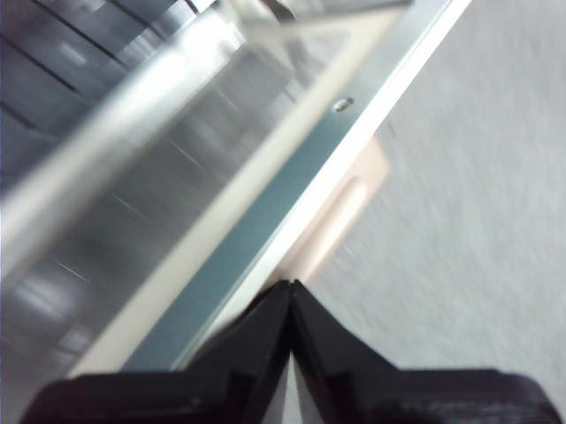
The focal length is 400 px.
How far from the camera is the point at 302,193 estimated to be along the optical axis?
0.114 m

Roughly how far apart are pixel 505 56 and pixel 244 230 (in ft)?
1.088

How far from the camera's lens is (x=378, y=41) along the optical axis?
0.470ft

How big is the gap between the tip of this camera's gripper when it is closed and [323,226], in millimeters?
32

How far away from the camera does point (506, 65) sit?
0.343m

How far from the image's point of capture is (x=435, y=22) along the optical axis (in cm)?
13.0

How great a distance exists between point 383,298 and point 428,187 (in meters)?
0.091

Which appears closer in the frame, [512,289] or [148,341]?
[148,341]

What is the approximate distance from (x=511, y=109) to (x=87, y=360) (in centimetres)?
34.4

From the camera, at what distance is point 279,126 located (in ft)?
0.491

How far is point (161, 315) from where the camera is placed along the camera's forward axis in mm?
118

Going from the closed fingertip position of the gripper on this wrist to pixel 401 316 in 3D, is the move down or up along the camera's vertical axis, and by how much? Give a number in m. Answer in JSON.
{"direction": "down", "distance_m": 0.041}

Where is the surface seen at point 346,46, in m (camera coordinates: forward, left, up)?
(0.159, -0.022, 0.066)

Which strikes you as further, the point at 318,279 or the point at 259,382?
the point at 318,279

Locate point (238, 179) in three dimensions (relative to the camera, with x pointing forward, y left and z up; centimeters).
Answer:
(14.3, 1.8, 1.2)

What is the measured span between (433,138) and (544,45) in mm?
150

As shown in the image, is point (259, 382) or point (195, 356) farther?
point (195, 356)

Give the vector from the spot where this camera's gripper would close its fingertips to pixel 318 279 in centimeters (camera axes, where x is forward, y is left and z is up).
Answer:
(14.8, -1.9, -1.6)

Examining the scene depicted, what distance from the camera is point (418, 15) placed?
13.6 centimetres

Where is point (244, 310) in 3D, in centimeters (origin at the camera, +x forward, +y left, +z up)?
(11.0, 1.2, -2.7)

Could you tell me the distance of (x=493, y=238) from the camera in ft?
0.973

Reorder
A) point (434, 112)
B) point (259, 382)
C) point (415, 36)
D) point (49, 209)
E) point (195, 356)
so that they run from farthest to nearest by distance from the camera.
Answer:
point (434, 112) → point (49, 209) → point (415, 36) → point (195, 356) → point (259, 382)

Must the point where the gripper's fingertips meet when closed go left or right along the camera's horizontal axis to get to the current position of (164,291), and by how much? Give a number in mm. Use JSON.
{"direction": "left", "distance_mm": 40}

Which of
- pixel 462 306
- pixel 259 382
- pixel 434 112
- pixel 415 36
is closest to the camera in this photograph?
pixel 259 382

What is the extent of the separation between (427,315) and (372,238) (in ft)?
0.207

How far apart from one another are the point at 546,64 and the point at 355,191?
1.005ft

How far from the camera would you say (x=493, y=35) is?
1.151 feet
